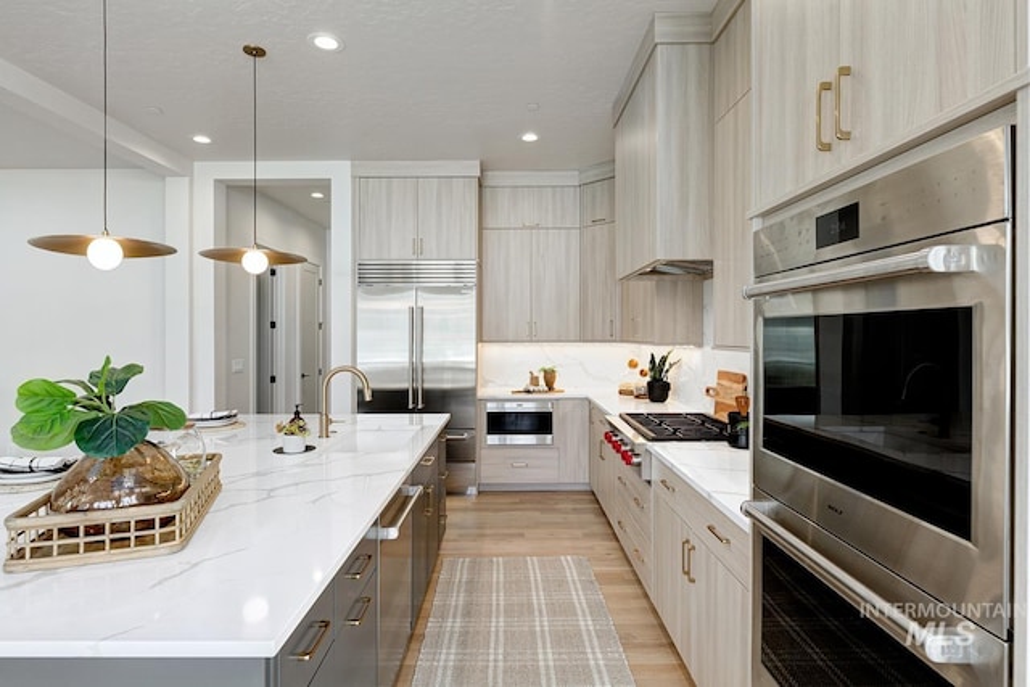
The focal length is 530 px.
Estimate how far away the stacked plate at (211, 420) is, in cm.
290.0
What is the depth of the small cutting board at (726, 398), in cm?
307.6
